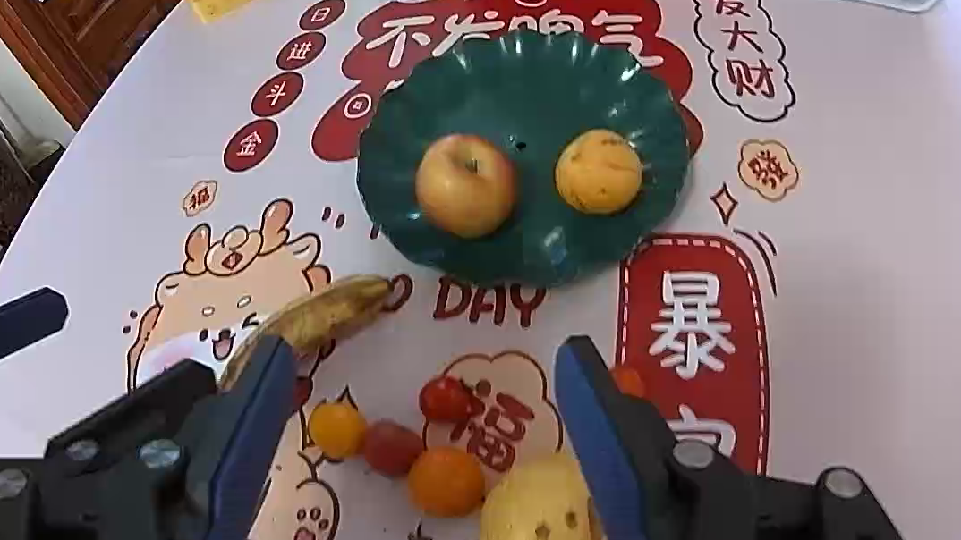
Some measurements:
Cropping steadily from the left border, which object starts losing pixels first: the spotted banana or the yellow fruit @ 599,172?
the spotted banana
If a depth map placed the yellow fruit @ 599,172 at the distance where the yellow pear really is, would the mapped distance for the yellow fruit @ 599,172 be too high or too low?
too low
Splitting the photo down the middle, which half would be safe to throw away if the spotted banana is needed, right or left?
right
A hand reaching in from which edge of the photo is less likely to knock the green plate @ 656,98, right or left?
left
